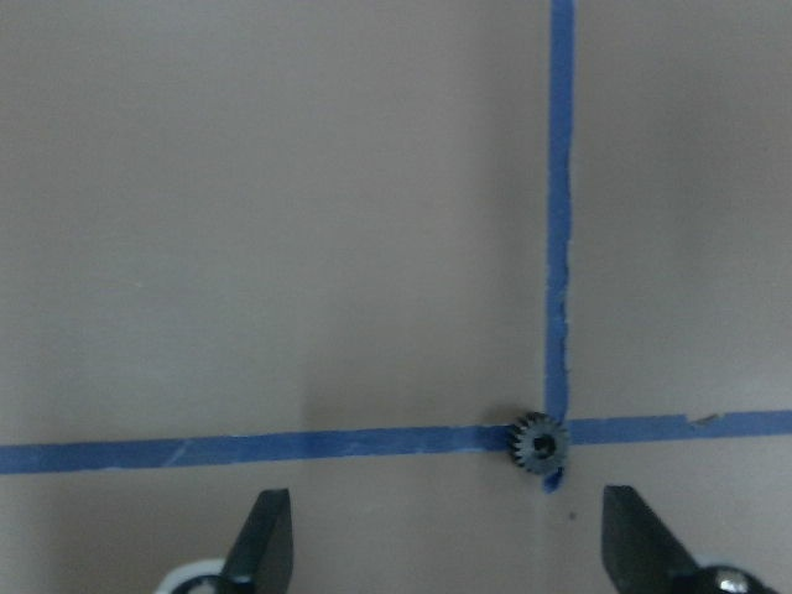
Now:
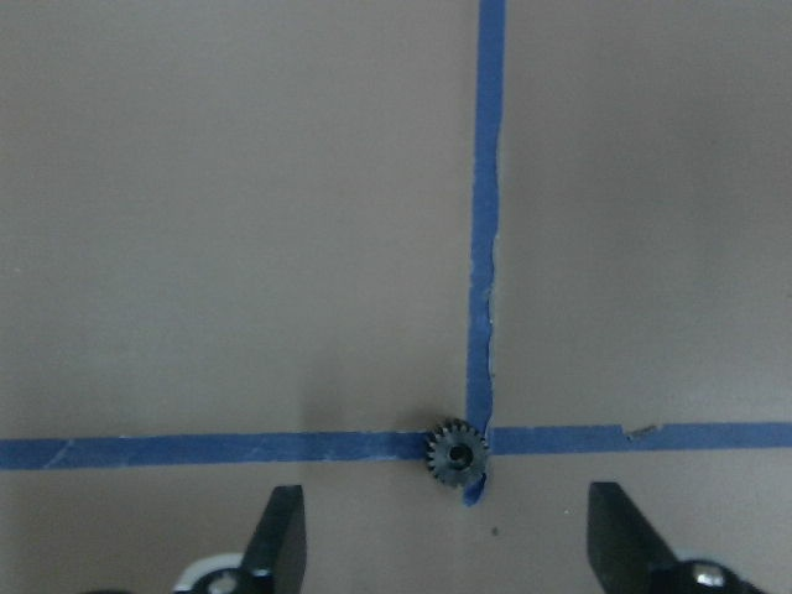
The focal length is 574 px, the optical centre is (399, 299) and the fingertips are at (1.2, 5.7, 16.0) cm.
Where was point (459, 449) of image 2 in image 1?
[541, 439]
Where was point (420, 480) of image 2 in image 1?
[504, 469]
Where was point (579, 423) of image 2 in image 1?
[648, 414]
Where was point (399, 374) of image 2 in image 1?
[485, 372]
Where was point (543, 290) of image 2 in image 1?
[613, 290]
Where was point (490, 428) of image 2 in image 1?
[567, 420]
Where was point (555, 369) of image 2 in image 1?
[624, 364]
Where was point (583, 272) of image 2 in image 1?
[649, 273]
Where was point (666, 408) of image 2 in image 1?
[726, 399]
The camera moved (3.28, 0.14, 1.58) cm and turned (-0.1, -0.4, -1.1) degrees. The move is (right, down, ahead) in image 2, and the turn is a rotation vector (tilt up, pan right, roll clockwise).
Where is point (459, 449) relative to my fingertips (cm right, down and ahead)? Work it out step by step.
Same point in image 1: (541, 439)
Lens distortion: small
Without the rotation = (541, 439) rotated by (0.1, 0.4, 1.1) degrees = (542, 441)
Shift in x = 542 - 459 = 83 px
Pixels from centre = 542 - 399 = 143 px
Depth = (focal length × move right - pixels from centre × move ahead) / shift = (574 × 3.28 - 143 × 1.58) / 83 = (1882.72 - 225.94) / 83 = 1656.78 / 83 = 20.0 cm
Right of the camera = (x - centre x) × depth / focal length = (459 - 399) × 20.0 / 574 = 2.1 cm
Down from the camera = (y - centre y) × depth / focal length = (449 - 299) × 20.0 / 574 = 5.2 cm
Offset = (right, down, depth) - fingertips = (2.1, 5.2, 20.0) - (1.2, 5.7, 16.0) = (0.9, -0.5, 4.0) cm
Between the fingers? no
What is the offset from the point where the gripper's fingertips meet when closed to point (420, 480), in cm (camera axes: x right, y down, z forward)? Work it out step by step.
Same point in image 1: (504, 469)
Lens distortion: small
Without the rotation = (504, 469) rotated by (0.1, 0.4, 1.1) degrees = (505, 470)
Shift in x = 505 - 420 = 85 px
Pixels from centre = 505 - 399 = 106 px
Depth = (focal length × move right - pixels from centre × move ahead) / shift = (574 × 3.28 - 106 × 1.58) / 85 = (1882.72 - 167.48) / 85 = 1715.24 / 85 = 20.2 cm
Right of the camera = (x - centre x) × depth / focal length = (420 - 399) × 20.2 / 574 = 0.7 cm
Down from the camera = (y - centre y) × depth / focal length = (480 - 299) × 20.2 / 574 = 6.4 cm
Offset = (right, down, depth) - fingertips = (0.7, 6.4, 20.2) - (1.2, 5.7, 16.0) = (-0.5, 0.7, 4.2) cm
Between the fingers? no
